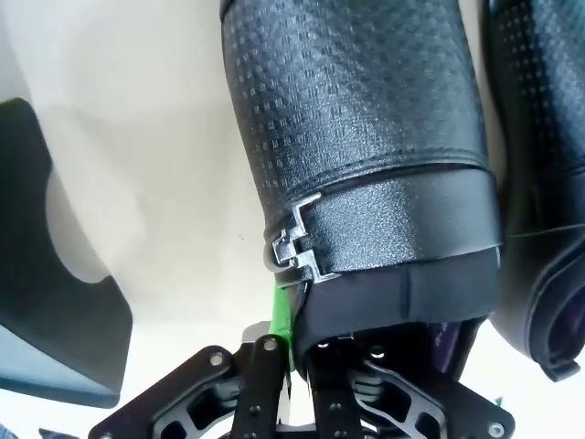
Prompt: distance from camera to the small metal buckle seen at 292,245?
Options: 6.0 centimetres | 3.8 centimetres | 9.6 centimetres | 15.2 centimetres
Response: 9.6 centimetres

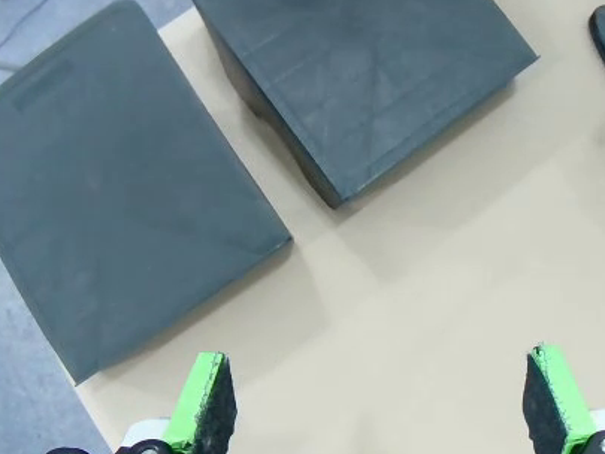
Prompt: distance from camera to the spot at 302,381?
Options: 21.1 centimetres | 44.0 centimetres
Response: 44.0 centimetres

